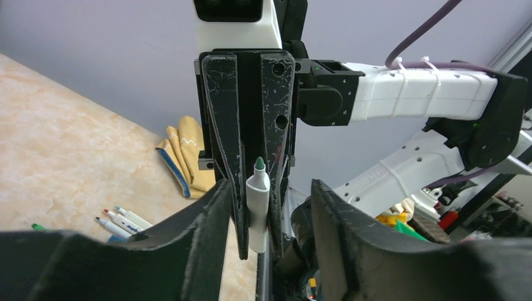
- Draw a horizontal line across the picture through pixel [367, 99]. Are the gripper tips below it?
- yes
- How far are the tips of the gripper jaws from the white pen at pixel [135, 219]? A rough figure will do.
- 32 cm
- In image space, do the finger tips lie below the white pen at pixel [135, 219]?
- no
